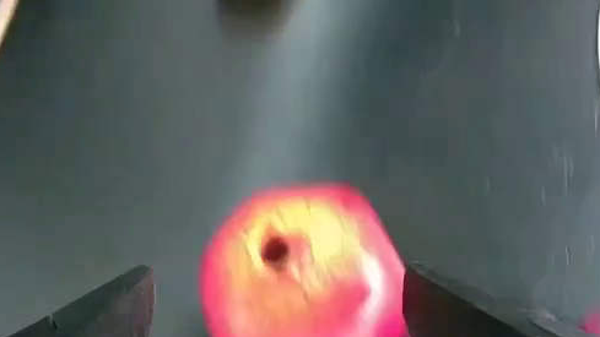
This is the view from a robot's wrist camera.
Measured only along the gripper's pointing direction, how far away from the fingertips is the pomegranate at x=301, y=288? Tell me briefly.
It's 0.5 inches.
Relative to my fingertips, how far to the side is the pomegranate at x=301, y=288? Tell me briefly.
0.2 inches right, more or less.
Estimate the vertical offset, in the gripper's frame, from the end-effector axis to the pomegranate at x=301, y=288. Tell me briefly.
0.3 inches down relative to the gripper axis.
